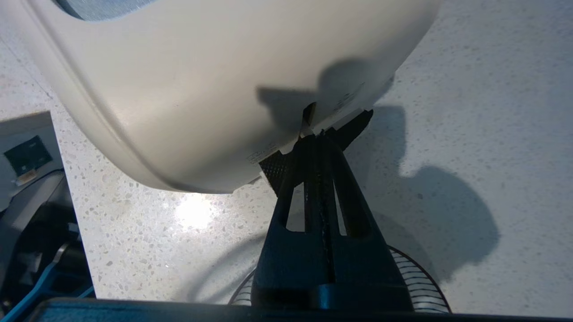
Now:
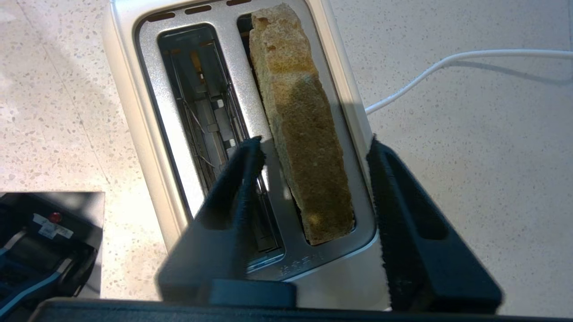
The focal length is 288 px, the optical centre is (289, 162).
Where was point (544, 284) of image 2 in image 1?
out of view
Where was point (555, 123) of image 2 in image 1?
out of view
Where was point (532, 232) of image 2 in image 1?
out of view
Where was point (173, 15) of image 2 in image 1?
out of view
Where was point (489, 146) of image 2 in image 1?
out of view
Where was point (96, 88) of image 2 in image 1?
out of view
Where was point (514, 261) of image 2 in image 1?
out of view
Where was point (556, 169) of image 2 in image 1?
out of view
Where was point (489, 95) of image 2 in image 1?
out of view
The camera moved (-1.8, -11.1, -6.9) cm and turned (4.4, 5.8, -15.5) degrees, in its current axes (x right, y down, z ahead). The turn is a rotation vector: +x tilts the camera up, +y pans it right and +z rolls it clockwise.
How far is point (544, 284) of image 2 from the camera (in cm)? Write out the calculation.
Same point in image 1: out of view, so can't triangulate
Depth by eye ≈ 37.7 cm
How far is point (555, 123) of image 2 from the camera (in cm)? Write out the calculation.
Same point in image 1: out of view, so can't triangulate
Depth by eye ≈ 39.5 cm
